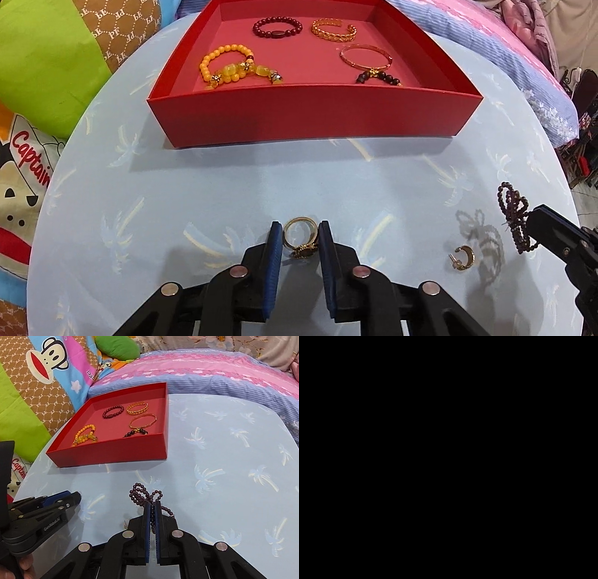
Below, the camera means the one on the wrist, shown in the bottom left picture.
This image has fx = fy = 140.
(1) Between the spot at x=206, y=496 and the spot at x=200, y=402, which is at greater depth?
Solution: spot at x=200, y=402
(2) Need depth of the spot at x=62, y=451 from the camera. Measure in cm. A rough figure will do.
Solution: 23
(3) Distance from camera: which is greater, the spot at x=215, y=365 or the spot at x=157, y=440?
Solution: spot at x=215, y=365
